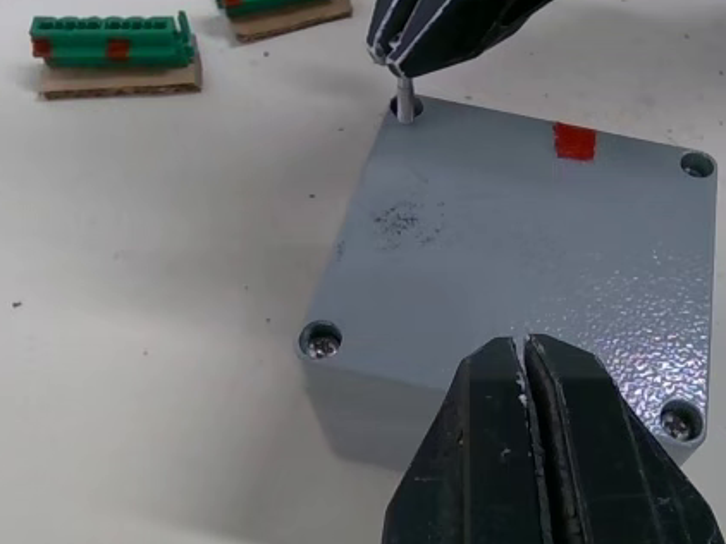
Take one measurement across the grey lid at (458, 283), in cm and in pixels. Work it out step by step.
Actual size ≈ 7.7 cm
Edge pixels: (320, 277), (710, 296)
Size in pixels = √((710 - 320)² + (296 - 277)²) = 390 px
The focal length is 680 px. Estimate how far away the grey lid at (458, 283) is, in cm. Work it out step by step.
Depth = focal length × actual size / size in pixels = 680 × 7.7 / 390 = 13.4 cm
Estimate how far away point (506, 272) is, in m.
0.133
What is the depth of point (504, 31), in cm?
15.4
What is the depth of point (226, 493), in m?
0.164
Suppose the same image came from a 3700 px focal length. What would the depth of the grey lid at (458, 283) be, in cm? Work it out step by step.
Depth = focal length × actual size / size in pixels = 3700 × 7.7 / 390 = 73.1 cm
